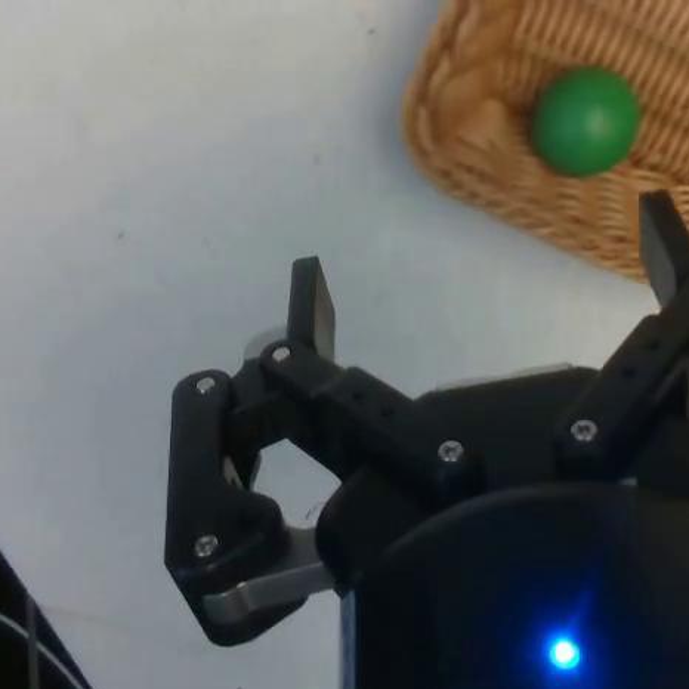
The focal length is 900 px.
Q: The basket — depth?
(1) 366 millimetres (2) 175 millimetres (3) 84 millimetres
A: (1) 366 millimetres
Q: To pick up the ball, how wide is it across?
(1) 42 millimetres (2) 166 millimetres (3) 66 millimetres (4) 105 millimetres
A: (1) 42 millimetres
Q: Find the distance between the ball and the camera.
(1) 194 millimetres (2) 359 millimetres
A: (2) 359 millimetres
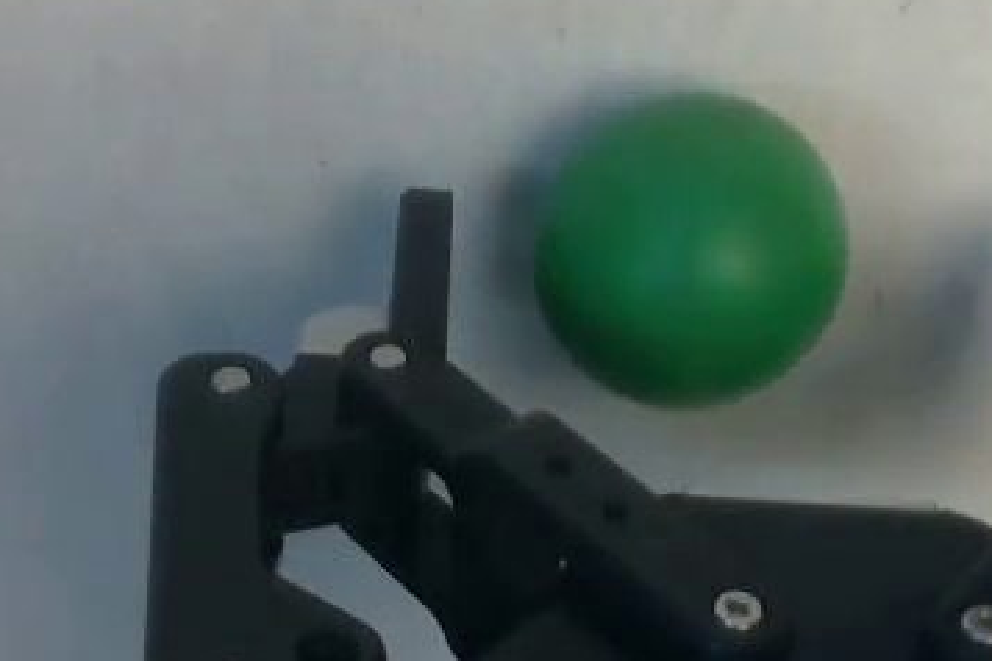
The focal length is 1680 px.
Q: The ball — depth?
(1) 213 millimetres (2) 148 millimetres
A: (1) 213 millimetres
